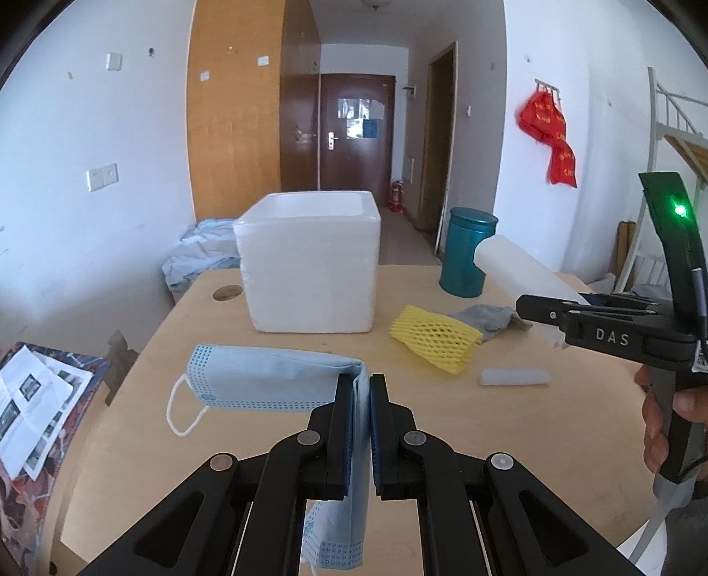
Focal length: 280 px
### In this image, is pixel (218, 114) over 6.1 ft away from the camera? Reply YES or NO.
NO

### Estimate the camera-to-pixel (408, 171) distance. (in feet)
11.2

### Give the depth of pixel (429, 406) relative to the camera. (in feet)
0.9

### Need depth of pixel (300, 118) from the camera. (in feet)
6.6

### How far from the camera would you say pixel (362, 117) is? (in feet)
11.2

